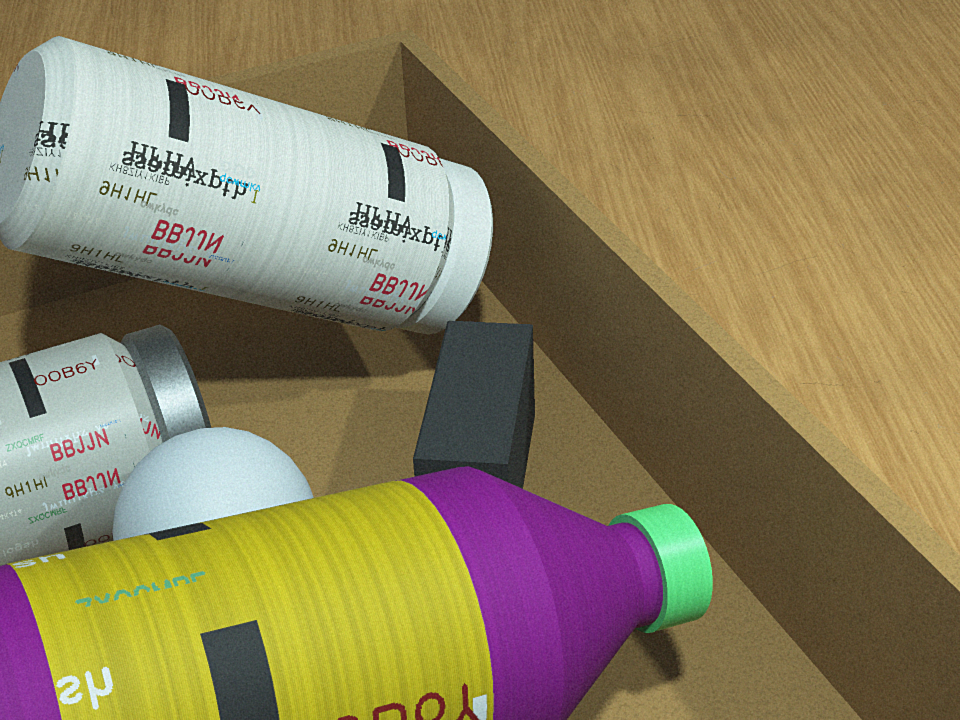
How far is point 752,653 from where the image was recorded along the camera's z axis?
454mm

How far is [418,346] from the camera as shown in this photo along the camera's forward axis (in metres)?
0.58

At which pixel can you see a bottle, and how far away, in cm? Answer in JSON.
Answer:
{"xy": [348, 609], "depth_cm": 33.0}

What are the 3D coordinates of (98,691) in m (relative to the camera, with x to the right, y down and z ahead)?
(-0.073, 0.064, 0.306)

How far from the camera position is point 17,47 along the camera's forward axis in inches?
31.32

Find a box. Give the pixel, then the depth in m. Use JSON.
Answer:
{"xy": [480, 402], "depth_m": 0.487}

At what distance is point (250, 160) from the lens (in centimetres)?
46.6

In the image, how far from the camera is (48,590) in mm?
318

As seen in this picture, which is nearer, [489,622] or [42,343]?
[489,622]

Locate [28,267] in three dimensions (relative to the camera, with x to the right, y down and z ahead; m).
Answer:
(-0.169, -0.035, 0.597)

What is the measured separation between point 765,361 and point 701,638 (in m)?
0.14

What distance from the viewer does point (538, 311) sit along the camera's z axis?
0.56 m

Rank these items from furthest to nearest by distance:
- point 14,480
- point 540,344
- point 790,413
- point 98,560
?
1. point 540,344
2. point 14,480
3. point 790,413
4. point 98,560

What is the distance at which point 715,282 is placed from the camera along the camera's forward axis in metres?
0.61

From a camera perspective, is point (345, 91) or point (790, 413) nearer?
point (790, 413)

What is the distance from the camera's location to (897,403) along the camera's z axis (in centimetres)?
54.5

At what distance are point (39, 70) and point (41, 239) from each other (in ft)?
0.16

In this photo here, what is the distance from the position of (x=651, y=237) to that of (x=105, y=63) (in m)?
0.25

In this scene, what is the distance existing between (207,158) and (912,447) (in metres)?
0.25
